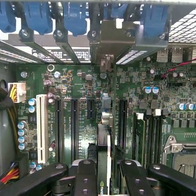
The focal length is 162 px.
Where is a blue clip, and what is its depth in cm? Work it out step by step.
Location: (76, 17)
Edge pixels: (63, 19), (85, 18)
Size in pixels = √((85 − 63)² + (19 − 18)²) = 22 px
True size ≈ 1.1 cm
Distance from the camera = focal length × true size / size in pixels = 162 × 1.1 / 22 = 8.1 cm
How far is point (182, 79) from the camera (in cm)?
20.8
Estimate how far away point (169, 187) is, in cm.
8.9
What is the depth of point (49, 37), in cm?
9.7
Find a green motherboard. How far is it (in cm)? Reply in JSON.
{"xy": [84, 122], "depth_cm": 21.2}
